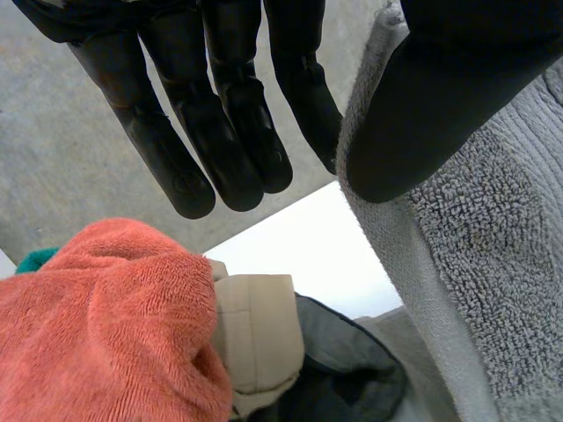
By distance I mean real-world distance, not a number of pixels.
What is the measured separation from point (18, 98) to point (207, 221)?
1.098 ft

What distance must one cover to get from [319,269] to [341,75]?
0.392m

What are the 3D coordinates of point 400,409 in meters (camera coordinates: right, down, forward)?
(0.086, 0.142, 0.248)

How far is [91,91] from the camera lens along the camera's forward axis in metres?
0.519

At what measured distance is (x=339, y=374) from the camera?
27.6 centimetres

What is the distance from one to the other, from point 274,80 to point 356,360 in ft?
1.600

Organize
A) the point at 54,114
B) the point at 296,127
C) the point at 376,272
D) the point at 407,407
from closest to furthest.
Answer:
the point at 407,407, the point at 376,272, the point at 54,114, the point at 296,127

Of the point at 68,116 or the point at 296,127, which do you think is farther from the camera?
the point at 296,127

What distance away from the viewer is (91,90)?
0.519 meters

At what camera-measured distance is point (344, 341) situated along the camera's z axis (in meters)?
0.278

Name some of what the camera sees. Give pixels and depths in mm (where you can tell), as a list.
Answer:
- orange cloth (96, 334)
- dark garment (351, 369): 275 mm

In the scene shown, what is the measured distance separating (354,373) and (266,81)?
0.492m

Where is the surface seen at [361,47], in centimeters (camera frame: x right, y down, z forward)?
(14.9, -31.3, 64.2)

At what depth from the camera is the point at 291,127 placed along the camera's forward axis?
2.100ft

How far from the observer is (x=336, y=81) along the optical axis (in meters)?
0.645

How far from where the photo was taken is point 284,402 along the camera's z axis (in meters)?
0.265

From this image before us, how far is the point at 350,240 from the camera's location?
480 mm

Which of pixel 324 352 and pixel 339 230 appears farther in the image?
pixel 339 230
